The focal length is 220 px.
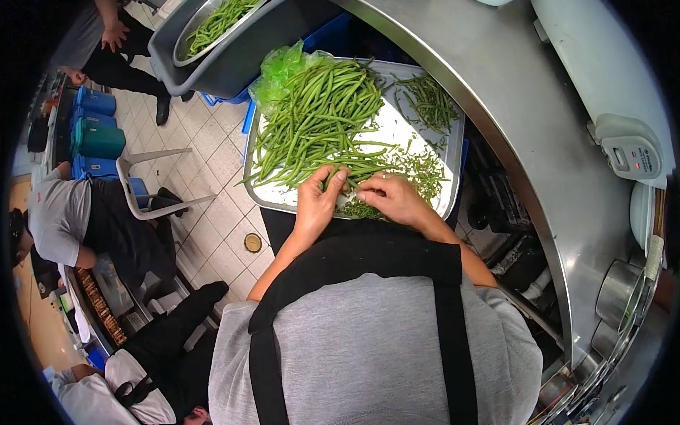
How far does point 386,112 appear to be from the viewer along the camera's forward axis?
423 mm

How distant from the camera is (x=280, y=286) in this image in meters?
0.24

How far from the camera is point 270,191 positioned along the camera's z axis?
46.6 cm

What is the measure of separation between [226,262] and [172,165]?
74.1 centimetres

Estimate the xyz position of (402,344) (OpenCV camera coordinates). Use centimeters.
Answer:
(5.5, 11.7, 16.4)

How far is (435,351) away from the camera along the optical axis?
0.16 meters

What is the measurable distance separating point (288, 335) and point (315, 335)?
0.03m

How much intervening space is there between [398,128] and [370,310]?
36.5 centimetres

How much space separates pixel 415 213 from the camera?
315mm

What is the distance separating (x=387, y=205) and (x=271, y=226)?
35.7cm

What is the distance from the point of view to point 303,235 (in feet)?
1.06

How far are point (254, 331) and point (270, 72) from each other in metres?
0.49

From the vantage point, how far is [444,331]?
17.0 cm

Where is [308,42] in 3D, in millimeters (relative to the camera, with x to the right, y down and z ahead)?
(-82, -429, 425)

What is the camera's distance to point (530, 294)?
60.6 cm

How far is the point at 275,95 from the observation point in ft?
1.38

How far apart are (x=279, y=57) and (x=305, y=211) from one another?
1.151ft

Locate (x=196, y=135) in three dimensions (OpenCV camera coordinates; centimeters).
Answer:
(-86.6, -47.4, 106.5)
